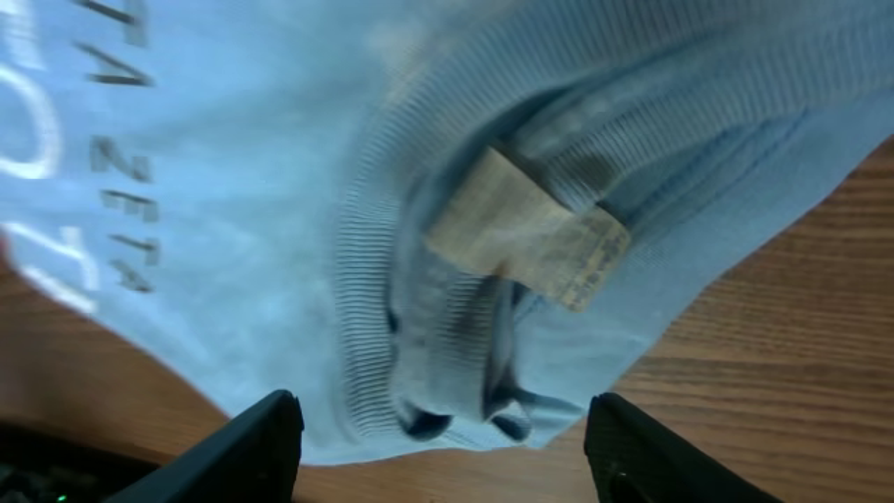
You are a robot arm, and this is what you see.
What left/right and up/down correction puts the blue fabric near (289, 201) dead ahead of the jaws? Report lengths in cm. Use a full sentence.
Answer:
Relative to where the gripper currently aims, the blue fabric lies 5 centimetres to the left and 3 centimetres up.
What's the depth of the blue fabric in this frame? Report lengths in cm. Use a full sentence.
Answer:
Seen from the camera, the blue fabric lies at a depth of 14 centimetres.
